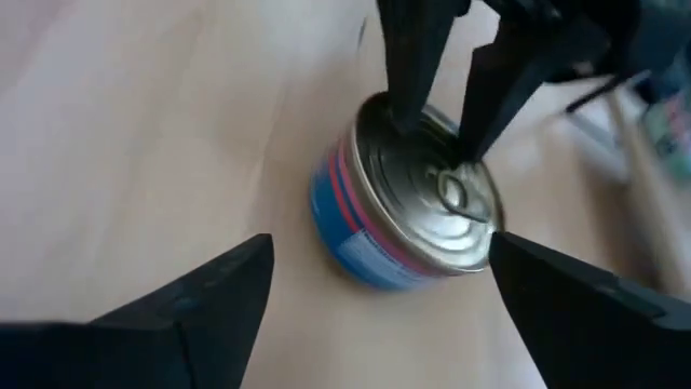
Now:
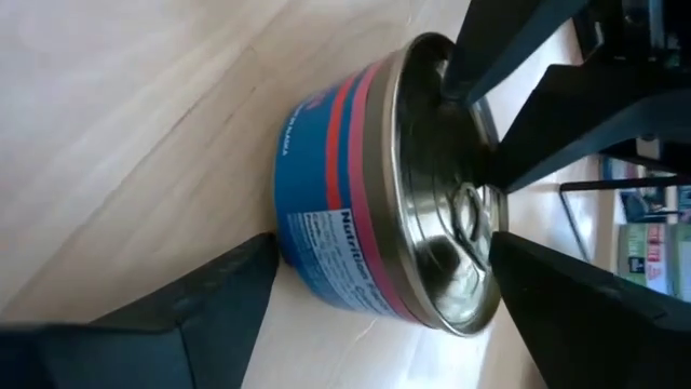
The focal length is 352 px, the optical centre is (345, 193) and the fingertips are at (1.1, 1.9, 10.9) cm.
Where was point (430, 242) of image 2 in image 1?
[428, 225]
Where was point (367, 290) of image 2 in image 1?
[402, 271]
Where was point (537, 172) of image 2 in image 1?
[490, 136]
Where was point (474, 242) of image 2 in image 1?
[466, 209]
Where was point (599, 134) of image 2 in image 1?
[520, 88]
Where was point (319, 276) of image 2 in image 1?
[372, 275]
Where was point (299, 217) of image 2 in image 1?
[343, 246]
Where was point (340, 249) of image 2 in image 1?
[374, 253]
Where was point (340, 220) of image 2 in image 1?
[363, 236]
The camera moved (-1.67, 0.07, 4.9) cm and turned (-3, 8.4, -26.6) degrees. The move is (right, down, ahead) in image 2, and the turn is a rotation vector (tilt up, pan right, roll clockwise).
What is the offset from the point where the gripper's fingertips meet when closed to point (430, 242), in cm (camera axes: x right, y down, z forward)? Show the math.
In image 1: (428, 225)
Lens distortion: small
Corrected for the turn = (428, 225) rotated by (3, -8.4, 26.6) degrees = (358, 228)
Shift in x = 358 − 430 = -72 px
Pixels from centre = 358 − 345 = 13 px
Depth = (focal length × move right − pixels from centre × move ahead) / shift = (352 × (-1.67) − 13 × 4.9) / (-72) = (-587.84 − 63.7) / (-72) = -651.54 / (-72) = 9.0 cm
Right of the camera = (x − centre x) × depth / focal length = (430 − 345) × 9.0 / 352 = 2.2 cm
Down from the camera = (y − centre y) × depth / focal length = (242 − 193) × 9.0 / 352 = 1.3 cm
From the fingertips = (right, down, depth) − fingertips = (2.2, 1.3, 9.0) − (1.1, 1.9, 10.9) = (1.1, -0.6, -1.9) cm
Is that point where the fingertips would close? maybe
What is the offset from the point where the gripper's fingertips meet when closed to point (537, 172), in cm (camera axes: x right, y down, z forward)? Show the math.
In image 1: (490, 136)
Lens distortion: small
Corrected for the turn = (490, 136) rotated by (3, -8.4, 26.6) degrees = (448, 178)
Shift in x = 448 − 537 = -89 px
Pixels from centre = 448 − 345 = 103 px
Depth = (focal length × move right − pixels from centre × move ahead) / shift = (352 × (-1.67) − 103 × 4.9) / (-89) = (-587.84 − 504.7) / (-89) = -1092.54 / (-89) = 12.3 cm
Right of the camera = (x − centre x) × depth / focal length = (537 − 345) × 12.3 / 352 = 6.7 cm
Down from the camera = (y − centre y) × depth / focal length = (172 − 193) × 12.3 / 352 = -0.7 cm
From the fingertips = (right, down, depth) − fingertips = (6.7, -0.7, 12.3) − (1.1, 1.9, 10.9) = (5.6, -2.6, 1.4) cm
Is that point where the fingertips would close? no
